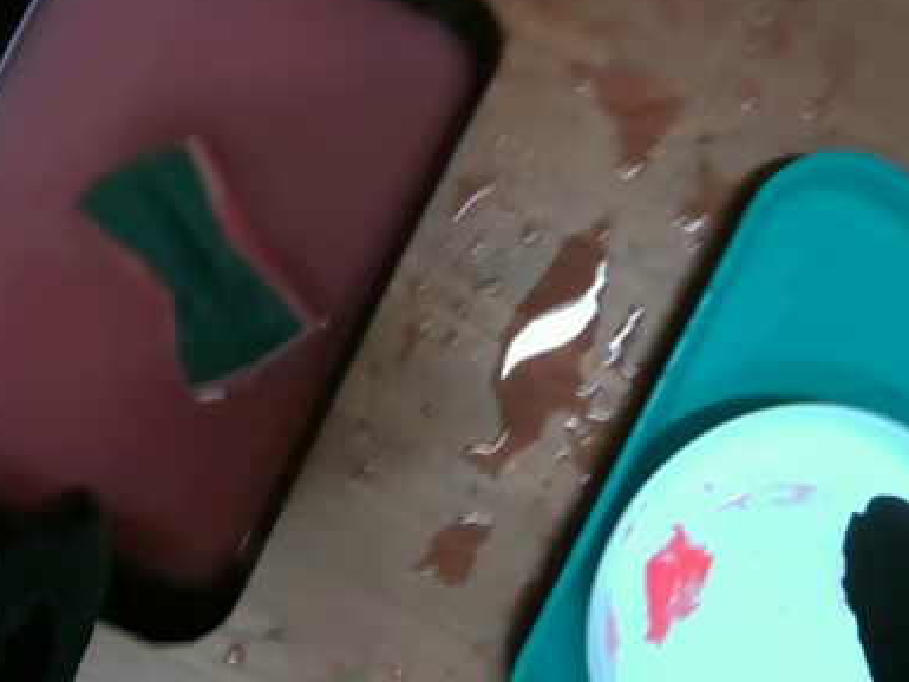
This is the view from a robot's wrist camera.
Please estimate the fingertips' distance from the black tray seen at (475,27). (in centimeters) 24.9 cm
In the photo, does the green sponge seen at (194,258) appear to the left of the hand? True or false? true
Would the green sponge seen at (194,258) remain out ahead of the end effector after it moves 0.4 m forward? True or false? false
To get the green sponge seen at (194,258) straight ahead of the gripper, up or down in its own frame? down
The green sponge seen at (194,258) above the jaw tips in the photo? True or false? true
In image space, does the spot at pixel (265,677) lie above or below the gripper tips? below
